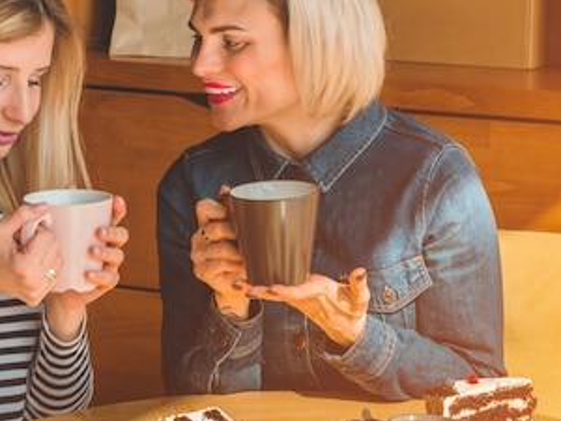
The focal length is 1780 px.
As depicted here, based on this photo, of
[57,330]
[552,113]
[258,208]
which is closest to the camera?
[258,208]

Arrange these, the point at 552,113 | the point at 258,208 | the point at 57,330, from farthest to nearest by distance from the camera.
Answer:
the point at 552,113 → the point at 57,330 → the point at 258,208

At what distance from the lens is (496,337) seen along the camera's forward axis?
2103mm

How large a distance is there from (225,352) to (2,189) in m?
0.33

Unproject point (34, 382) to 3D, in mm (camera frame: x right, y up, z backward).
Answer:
(-287, -201, -2061)

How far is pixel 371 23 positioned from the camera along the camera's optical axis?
2.24 metres

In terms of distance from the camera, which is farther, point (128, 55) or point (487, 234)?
point (128, 55)

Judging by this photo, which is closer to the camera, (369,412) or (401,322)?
(369,412)

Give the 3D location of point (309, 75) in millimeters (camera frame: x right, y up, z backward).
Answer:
(35, 163, -2168)

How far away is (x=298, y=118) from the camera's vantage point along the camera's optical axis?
2225 mm

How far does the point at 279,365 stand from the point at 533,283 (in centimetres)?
34

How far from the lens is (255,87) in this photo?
2.19 metres

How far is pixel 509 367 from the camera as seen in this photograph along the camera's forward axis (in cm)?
226

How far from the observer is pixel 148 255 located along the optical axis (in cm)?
313

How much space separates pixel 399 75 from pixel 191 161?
0.74 m

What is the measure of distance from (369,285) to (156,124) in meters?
1.05

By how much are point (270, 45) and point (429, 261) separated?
0.33m

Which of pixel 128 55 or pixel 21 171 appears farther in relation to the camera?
pixel 128 55

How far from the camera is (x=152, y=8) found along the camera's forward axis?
125 inches

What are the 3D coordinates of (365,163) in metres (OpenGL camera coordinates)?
(0.10, 0.06, -2.21)

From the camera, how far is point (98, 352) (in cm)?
320

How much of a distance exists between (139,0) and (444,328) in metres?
1.28

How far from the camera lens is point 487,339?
2.09m
